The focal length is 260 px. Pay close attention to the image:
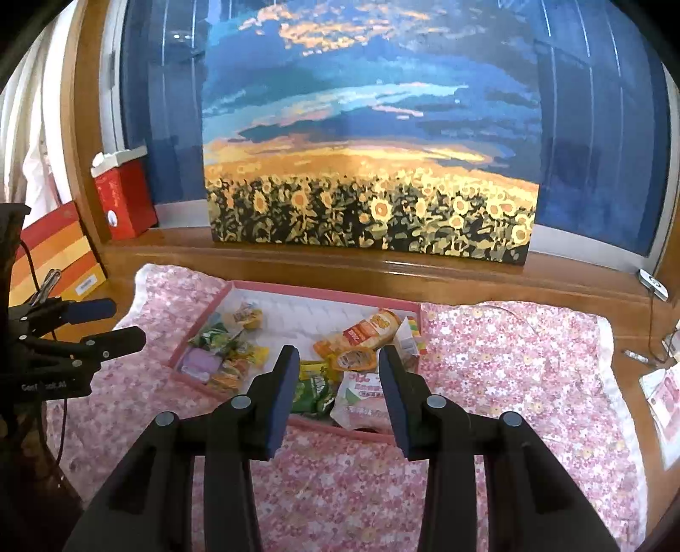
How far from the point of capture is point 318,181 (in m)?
0.326

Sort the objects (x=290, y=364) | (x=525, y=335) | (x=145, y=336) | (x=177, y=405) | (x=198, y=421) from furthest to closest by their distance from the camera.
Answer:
(x=525, y=335)
(x=177, y=405)
(x=145, y=336)
(x=290, y=364)
(x=198, y=421)

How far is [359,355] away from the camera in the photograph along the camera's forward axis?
0.264 meters

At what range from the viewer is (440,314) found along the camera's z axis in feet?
1.039

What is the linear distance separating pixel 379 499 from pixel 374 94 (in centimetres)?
42.6

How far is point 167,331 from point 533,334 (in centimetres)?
51.6

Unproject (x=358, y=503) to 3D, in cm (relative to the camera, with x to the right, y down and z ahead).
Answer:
(1.4, 18.5, 16.3)

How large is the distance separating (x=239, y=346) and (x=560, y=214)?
0.528 meters

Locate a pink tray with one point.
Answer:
(323, 293)

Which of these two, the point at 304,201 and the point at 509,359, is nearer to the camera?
the point at 509,359

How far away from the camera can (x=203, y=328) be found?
0.303 meters

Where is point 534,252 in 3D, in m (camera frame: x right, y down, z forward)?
(0.319, -0.054, 0.345)

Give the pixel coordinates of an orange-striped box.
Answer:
[55,255]

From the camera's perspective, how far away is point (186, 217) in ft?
1.696

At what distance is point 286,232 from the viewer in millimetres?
368

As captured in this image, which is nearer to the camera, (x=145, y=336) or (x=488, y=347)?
(x=145, y=336)

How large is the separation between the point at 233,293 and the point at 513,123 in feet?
1.514

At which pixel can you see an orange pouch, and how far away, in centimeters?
(366, 331), 29.7 centimeters

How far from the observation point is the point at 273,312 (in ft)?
1.156

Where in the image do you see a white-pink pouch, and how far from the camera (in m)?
[361, 404], 0.218 m

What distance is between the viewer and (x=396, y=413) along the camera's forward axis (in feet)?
0.260
